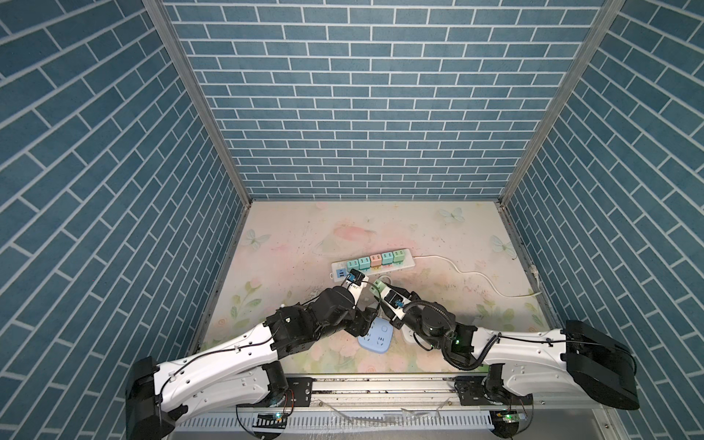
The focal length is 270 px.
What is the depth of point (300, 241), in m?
1.088
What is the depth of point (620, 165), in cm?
70.2
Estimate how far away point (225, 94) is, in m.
0.902
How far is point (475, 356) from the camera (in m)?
0.578
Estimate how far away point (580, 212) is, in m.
0.833
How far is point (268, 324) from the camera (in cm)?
50.9
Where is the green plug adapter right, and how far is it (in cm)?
(398, 256), 96.6 cm
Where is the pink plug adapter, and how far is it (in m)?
(376, 260), 0.950 m
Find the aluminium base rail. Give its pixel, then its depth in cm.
(351, 404), 74.4 cm
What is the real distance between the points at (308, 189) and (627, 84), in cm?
109.3
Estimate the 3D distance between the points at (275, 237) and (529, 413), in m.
0.995
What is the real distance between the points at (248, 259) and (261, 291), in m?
0.157
